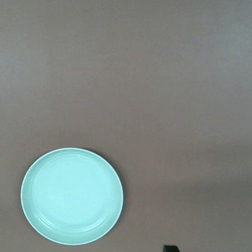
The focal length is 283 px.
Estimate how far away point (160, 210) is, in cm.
57.2
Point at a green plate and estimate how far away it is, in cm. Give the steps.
Pixel: (72, 195)
Opposite edges: (20, 196), (123, 196)
Size in the image = 123 - 20 = 103 px
True size ≈ 20.0 cm
Depth = focal length · true size / size in the image = 283 · 20.0 / 103 = 55.0 cm
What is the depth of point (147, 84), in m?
0.526
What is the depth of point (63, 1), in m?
0.502
